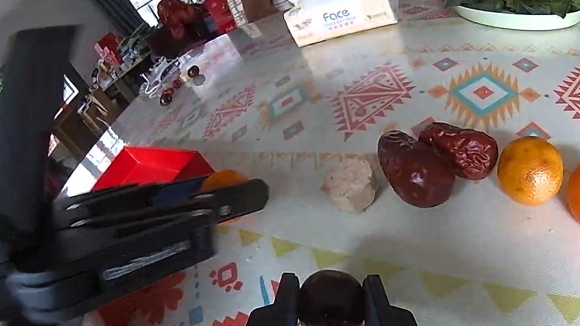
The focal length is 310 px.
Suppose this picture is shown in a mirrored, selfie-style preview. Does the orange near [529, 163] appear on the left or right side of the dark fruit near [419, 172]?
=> left
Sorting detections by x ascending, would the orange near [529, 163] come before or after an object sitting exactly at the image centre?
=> after
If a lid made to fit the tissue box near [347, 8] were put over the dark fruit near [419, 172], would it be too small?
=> no
